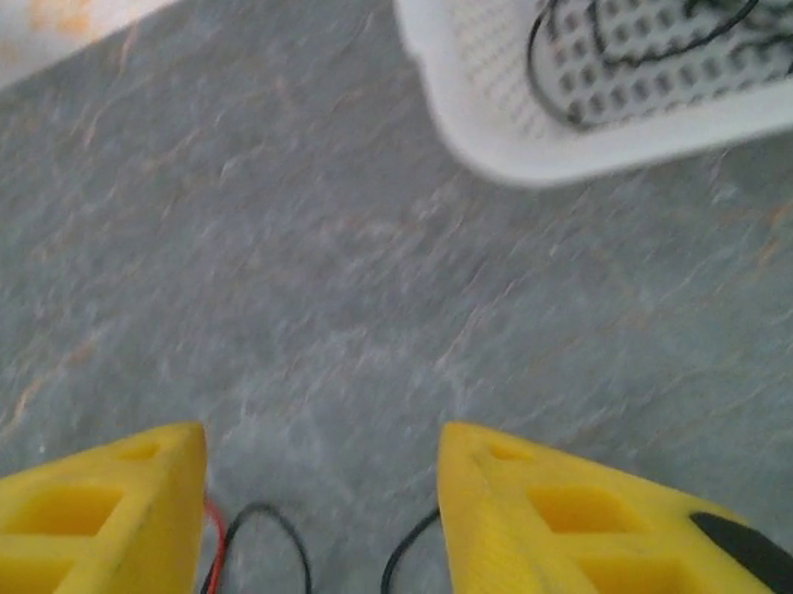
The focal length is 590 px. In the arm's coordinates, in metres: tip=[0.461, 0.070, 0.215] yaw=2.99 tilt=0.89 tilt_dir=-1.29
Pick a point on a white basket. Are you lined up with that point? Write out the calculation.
White basket: pixel (481, 100)
Going straight down, the gripper lands at: (524, 439)
Gap right in the image ≈ 0.012 m (measured parallel to the ground, though from here the point appears left of the landing spot)
Gap up in the image ≈ 0.112 m
Image right, in the arm's axes = (cos(yaw), sin(yaw)) = (cos(2.99), sin(2.99)) = (-0.989, 0.151)
Image up, in the arm's axes = (-sin(yaw), cos(yaw)) = (-0.151, -0.989)
Move = gap right * image right + gap up * image up = 0.012 * (-0.989, 0.151) + 0.112 * (-0.151, -0.989) = (-0.029, -0.109) m
New position = tip + move = (0.461, 0.070) + (-0.029, -0.109) = (0.432, -0.039) m
Length of the move = sqrt((-0.029)^2 + (-0.109)^2) = 0.113 m
Lined up (within 0.02 m)? 0.113 >= 0.02, so no
